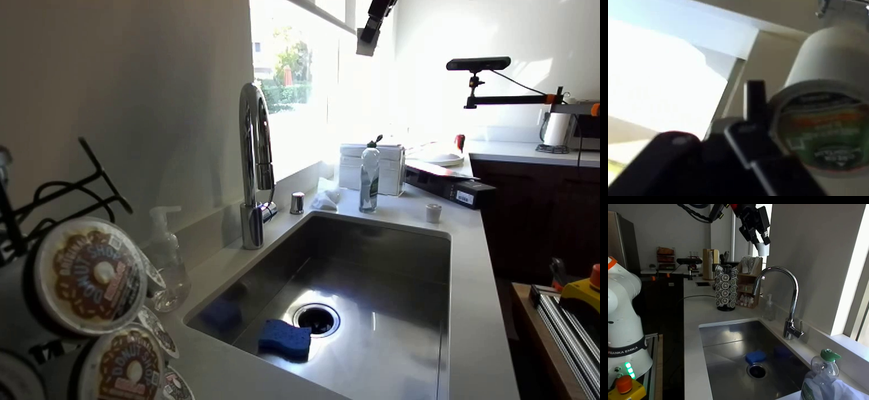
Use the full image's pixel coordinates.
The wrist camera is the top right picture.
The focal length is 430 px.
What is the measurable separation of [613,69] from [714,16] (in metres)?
0.325

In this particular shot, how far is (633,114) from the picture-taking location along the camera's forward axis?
993 mm

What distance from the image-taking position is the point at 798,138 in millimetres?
152

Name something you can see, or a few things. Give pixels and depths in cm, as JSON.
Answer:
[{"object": "pod", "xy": [836, 62], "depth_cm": 15.0}]

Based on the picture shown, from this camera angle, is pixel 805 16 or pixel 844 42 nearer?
pixel 844 42

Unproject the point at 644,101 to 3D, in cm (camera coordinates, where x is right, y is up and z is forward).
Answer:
(-20.4, -0.6, 94.1)

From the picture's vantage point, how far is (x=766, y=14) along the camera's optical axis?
2.109 ft

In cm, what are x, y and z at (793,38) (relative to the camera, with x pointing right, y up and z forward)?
(8.3, 9.1, 64.3)

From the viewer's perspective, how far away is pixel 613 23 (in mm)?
781

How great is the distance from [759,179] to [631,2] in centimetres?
65.6

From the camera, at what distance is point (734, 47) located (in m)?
0.704

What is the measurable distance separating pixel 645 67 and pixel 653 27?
0.137 m

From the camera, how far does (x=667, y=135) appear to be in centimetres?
11.8

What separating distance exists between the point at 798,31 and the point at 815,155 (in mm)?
493

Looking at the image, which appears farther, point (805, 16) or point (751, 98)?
point (805, 16)

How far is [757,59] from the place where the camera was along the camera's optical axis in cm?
62.9

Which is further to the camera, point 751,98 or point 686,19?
point 686,19

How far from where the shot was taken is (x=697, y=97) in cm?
87.1
